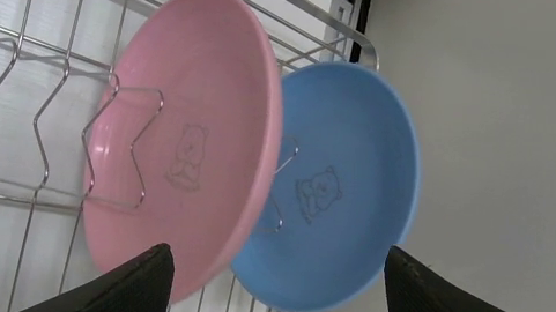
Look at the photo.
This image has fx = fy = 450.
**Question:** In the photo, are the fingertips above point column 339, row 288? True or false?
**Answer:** True.

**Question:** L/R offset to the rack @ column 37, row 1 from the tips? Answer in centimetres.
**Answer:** 18.0 centimetres to the left.

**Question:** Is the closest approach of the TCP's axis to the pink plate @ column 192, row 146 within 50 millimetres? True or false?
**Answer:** False.

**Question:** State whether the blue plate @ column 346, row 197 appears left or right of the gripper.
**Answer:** Right.

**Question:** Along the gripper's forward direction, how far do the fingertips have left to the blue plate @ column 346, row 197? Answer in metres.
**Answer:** 0.147 metres.

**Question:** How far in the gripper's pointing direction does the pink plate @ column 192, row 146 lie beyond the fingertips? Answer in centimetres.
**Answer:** 12.7 centimetres.

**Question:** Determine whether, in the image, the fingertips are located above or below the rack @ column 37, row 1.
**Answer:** Below.

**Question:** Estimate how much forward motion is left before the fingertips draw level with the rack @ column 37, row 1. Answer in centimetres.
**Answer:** 23.2 centimetres.

